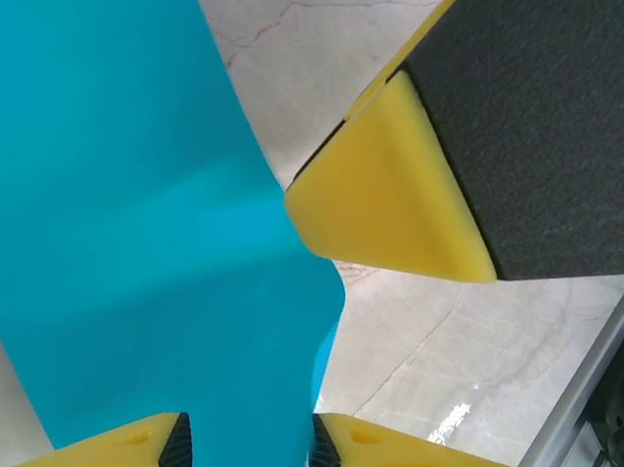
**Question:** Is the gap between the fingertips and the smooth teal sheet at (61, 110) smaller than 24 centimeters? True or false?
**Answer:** True.

